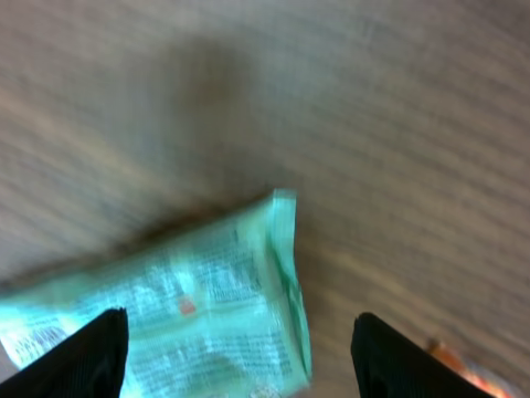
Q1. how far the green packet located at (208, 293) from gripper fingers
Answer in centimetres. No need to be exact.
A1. 4 centimeters

